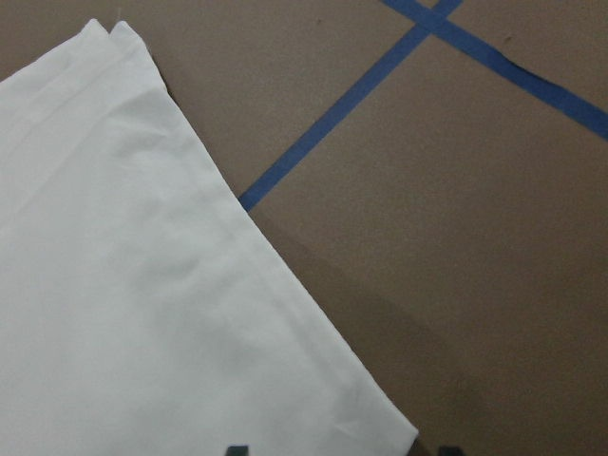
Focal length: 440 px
Query: which is nearer, the spot at 381,134 or the spot at 109,18
Reply in plain English.
Result: The spot at 381,134, by the look of it.
Query: camera to the spot at 221,255 distance pls
I need it in m. Reply in plain English.
Result: The depth is 0.214 metres.
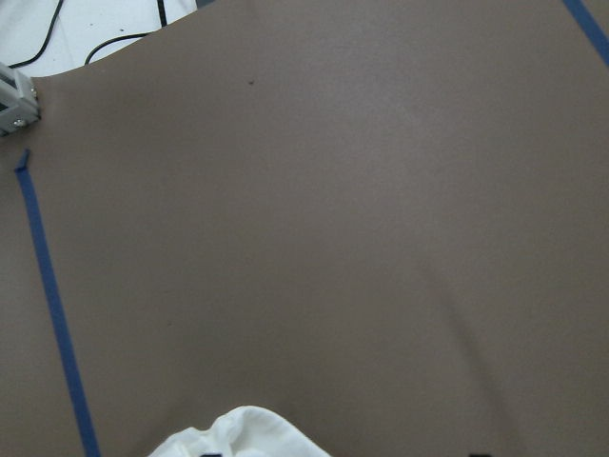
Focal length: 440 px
Query: which is nearer, the spot at 289,85 or the spot at 19,53
Reply in plain English.
Result: The spot at 289,85, by the look of it.
Query: camera to the spot at 558,90 distance pls
I need it in m. Reply in plain English.
Result: The depth is 0.279 metres.
